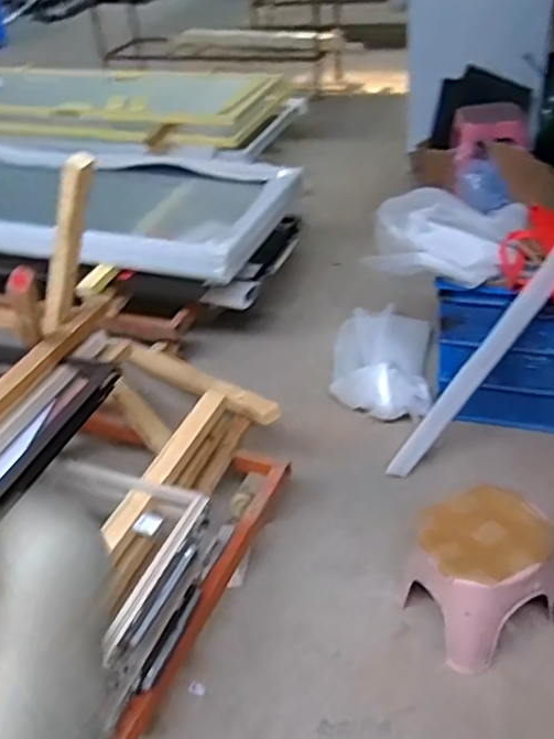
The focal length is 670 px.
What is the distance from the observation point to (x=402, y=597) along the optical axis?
1641 mm

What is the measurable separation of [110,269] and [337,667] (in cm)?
149.8

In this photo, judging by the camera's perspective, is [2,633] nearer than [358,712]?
Yes

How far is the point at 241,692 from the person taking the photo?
60.76 inches

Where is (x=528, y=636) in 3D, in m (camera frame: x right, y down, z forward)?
(0.614, 0.652, 1.618)

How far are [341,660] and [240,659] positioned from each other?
0.245 m

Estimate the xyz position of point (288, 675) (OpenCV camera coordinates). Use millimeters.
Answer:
(26, 724, 1570)

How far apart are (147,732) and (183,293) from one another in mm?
1409

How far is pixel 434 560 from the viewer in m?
1.427

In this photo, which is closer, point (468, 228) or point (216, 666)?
point (216, 666)

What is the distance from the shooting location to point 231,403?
1.905 m

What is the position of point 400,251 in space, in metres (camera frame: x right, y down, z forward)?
(0.347, -0.331, 1.907)

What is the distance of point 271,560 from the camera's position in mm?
1793

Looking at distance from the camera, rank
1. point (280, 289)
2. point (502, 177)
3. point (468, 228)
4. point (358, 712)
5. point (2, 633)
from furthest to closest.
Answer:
point (280, 289) → point (502, 177) → point (468, 228) → point (358, 712) → point (2, 633)

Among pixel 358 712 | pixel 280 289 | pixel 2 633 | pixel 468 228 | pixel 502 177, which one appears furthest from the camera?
pixel 280 289

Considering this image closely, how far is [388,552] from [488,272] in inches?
31.81

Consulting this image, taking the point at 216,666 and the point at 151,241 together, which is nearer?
the point at 216,666

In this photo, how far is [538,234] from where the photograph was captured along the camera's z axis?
6.111 feet

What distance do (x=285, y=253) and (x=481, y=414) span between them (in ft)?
3.528

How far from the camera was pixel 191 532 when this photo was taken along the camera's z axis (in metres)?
1.389

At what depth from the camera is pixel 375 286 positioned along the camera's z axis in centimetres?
282.8

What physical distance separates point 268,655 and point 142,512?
485mm

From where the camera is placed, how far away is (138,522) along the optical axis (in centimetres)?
140.4
